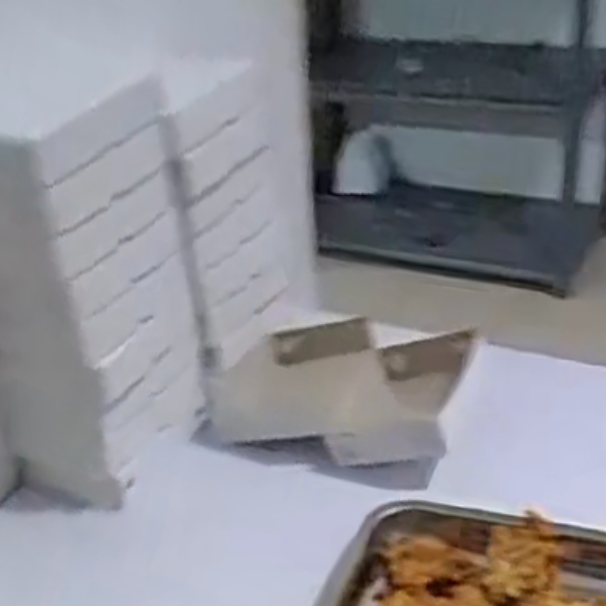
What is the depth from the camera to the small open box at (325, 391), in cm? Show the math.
Edge pixels: (209, 379), (445, 408)
True size parallel to the image plane: about 24.8 cm
Apparent size = sqrt((445 - 209)^2 + (408 - 379)^2) = 238 px
Focal length: about 1010 px
Depth = focal length * true size / apparent size = 1010 * 24.8 / 238 = 105.2 cm
